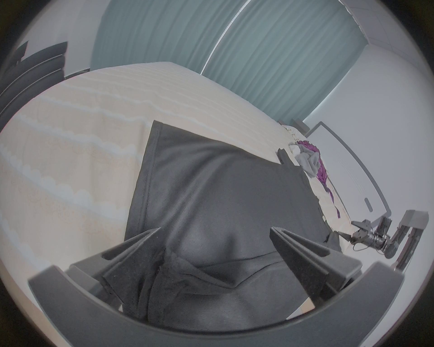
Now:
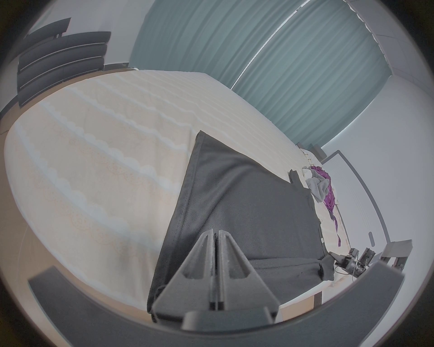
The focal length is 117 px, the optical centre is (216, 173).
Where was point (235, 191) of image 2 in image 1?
[214, 195]
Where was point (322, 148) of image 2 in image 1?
[304, 121]
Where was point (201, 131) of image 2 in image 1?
[155, 122]
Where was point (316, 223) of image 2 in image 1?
[315, 202]
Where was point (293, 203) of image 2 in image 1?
[288, 187]
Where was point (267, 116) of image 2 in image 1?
[243, 97]
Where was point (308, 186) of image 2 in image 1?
[299, 163]
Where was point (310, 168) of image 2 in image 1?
[296, 143]
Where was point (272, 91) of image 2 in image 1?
[244, 70]
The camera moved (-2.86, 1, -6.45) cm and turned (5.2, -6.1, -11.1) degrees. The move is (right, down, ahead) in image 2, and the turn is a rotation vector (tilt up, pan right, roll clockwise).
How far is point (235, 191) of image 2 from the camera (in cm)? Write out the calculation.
In image 1: (214, 195)
Lens distortion: small
Corrected for the turn = (214, 195) rotated by (-5.2, 6.1, 11.1) degrees = (221, 207)
Disparity in y = 207 − 191 = 16 px
Pixels from centre = 207 − 173 = 34 px
Depth = (focal length × move down − pixels from centre × move ahead) / disparity = (117 × 1 − 34 × (-6.45)) / 16 = (117 − (-219.3)) / 16 = 336.3 / 16 = 21.0 cm
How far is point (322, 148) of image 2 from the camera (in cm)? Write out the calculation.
In image 1: (304, 121)
Lens distortion: too large to triangulate
Estimated depth ≈ 151.1 cm
